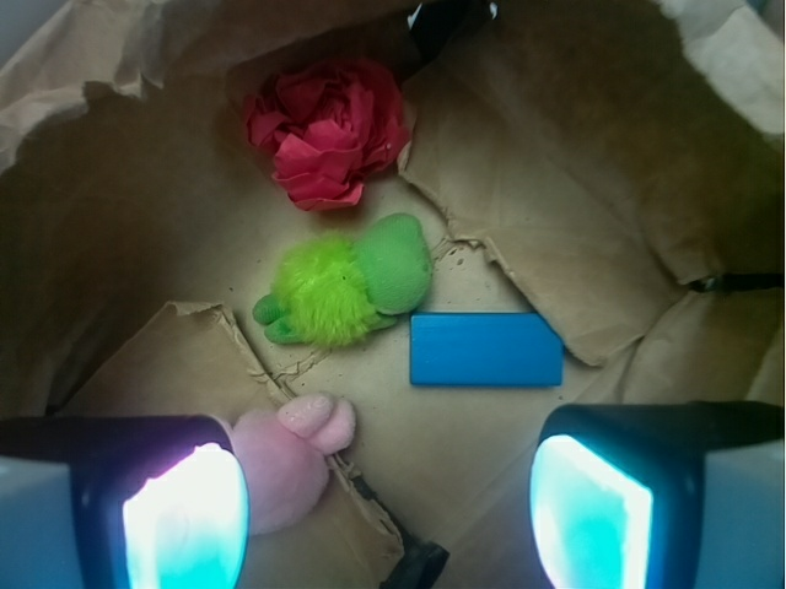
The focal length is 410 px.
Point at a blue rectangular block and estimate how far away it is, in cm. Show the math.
Position in the image: (484, 349)
Endpoints: (410, 350), (564, 350)
Span in pixels = 564 − 410 = 154 px
Physical span ≈ 5.7 cm
Distance = focal length × physical span ÷ span in pixels = 410 × 5.7 ÷ 154 = 15.2 cm
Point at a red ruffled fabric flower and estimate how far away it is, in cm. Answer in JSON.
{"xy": [327, 133], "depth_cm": 12.8}
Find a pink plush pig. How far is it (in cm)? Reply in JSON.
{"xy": [289, 460], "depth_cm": 13.0}
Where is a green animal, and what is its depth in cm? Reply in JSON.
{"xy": [349, 285], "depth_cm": 13.8}
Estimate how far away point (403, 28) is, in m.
0.15
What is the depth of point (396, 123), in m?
0.14
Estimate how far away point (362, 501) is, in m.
0.14
